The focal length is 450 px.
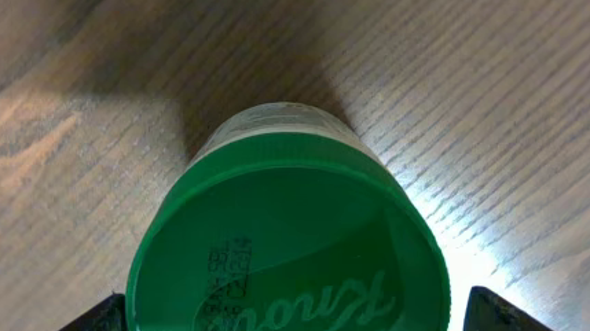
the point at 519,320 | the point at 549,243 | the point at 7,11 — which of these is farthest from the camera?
the point at 549,243

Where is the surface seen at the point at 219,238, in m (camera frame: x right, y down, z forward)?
(-0.014, 0.014, 0.084)

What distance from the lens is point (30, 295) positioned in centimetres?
17.7

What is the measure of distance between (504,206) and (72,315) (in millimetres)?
179

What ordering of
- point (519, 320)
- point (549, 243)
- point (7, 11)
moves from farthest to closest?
1. point (549, 243)
2. point (7, 11)
3. point (519, 320)

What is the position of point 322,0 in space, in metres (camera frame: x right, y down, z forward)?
(0.009, -0.057, 0.154)

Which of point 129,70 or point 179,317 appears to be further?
point 129,70

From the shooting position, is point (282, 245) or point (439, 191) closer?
point (282, 245)

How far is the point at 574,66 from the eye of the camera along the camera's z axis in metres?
0.163

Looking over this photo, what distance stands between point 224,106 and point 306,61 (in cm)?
3.3

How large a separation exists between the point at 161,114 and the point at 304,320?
0.102 metres

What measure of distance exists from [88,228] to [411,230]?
0.441ft

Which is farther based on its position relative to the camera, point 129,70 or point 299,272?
point 129,70

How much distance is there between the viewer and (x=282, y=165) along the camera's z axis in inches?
3.17

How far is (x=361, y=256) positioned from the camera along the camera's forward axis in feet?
0.280

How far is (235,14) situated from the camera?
0.154 meters

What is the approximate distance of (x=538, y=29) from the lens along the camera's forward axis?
160mm

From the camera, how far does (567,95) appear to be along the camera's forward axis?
16.6cm

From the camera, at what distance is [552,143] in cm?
17.0

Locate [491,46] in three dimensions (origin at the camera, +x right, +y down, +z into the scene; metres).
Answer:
(0.071, -0.043, 0.160)

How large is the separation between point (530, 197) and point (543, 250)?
2.5 centimetres

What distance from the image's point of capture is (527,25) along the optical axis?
159 millimetres

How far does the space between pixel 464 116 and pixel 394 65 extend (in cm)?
3.3
